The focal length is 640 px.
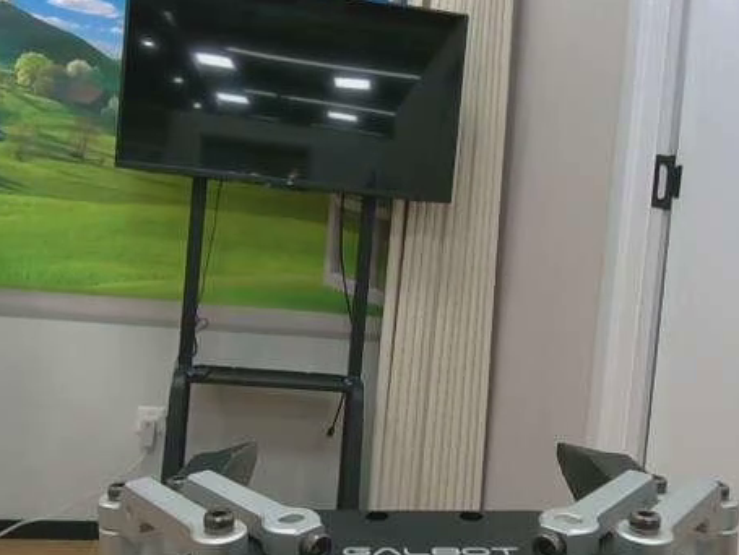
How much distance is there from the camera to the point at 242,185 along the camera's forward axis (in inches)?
81.03

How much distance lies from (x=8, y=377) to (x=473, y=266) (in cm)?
149.1

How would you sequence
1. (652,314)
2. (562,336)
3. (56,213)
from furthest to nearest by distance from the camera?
(56,213) > (562,336) > (652,314)

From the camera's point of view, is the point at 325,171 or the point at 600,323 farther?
the point at 325,171

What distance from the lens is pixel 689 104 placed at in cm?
151.0

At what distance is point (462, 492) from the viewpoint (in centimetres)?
206.4

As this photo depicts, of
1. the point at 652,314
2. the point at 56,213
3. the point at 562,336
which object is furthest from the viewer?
the point at 56,213

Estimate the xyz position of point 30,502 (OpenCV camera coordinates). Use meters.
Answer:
(-1.064, 0.706, 1.953)

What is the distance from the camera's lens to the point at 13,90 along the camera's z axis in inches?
75.89

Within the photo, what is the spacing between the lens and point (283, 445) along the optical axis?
6.901 ft

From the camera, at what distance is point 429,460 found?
2.046 metres

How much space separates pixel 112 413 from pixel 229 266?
1.947 ft

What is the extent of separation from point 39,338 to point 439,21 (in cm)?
155.0

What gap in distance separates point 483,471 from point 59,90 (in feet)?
5.946

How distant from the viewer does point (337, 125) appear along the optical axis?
1871 millimetres

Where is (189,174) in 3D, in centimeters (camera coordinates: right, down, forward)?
(-50.8, -29.0, 181.3)

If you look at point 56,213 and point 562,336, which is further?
point 56,213

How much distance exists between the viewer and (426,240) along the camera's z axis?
6.683ft

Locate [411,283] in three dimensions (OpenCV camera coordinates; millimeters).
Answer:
(136, 20, 2031)

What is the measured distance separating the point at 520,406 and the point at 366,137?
36.74 inches

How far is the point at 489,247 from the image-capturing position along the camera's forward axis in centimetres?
207.3

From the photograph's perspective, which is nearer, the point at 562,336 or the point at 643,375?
the point at 643,375

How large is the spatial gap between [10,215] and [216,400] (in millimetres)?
843
